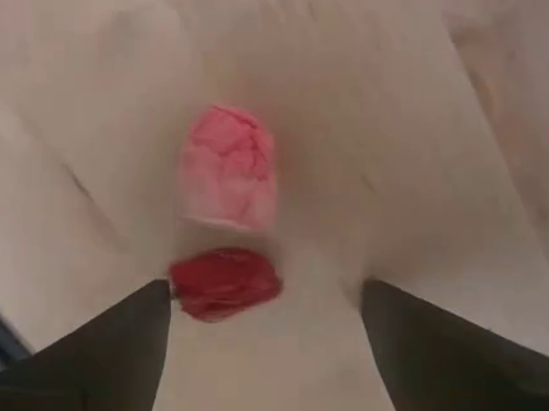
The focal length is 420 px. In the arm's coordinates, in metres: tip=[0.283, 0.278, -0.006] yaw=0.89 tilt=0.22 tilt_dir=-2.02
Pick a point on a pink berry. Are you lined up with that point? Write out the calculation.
Pink berry: pixel (227, 181)
Spot straight below the gripper: (274, 291)
Gap right in the picture ≈ -0.011 m
Gap up in the picture ≈ 0.031 m
Picture right, in the arm's axes = (cos(yaw), sin(yaw)) = (cos(0.89), sin(0.89)) = (0.629, 0.777)
Picture up, in the arm's axes = (-sin(yaw), cos(yaw)) = (-0.777, 0.629)
Move = gap right * picture right + gap up * picture up = -0.011 * (0.629, 0.777) + 0.031 * (-0.777, 0.629) = (-0.031, 0.011) m
Goal = tip + move = (0.283, 0.278) + (-0.031, 0.011) = (0.252, 0.289) m
Distance to move = sqrt((-0.031)^2 + 0.011^2) = 0.033 m
Lined up (within 0.02 m)? 0.033 >= 0.02, so no
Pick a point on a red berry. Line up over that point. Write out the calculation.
Red berry: pixel (226, 282)
Spot straight below the gripper: (274, 291)
Gap right in the picture ≈ -0.013 m
Gap up in the picture ≈ 0.003 m
Picture right, in the arm's axes = (cos(yaw), sin(yaw)) = (cos(0.89), sin(0.89)) = (0.629, 0.777)
Picture up, in the arm's axes = (-sin(yaw), cos(yaw)) = (-0.777, 0.629)
Move = gap right * picture right + gap up * picture up = -0.013 * (0.629, 0.777) + 0.003 * (-0.777, 0.629) = (-0.011, -0.008) m
Goal = tip + move = (0.283, 0.278) + (-0.011, -0.008) = (0.272, 0.270) m
Distance to move = sqrt((-0.011)^2 + (-0.008)^2) = 0.014 m
Lined up already (within 0.02 m)? 0.014 < 0.02, so yes
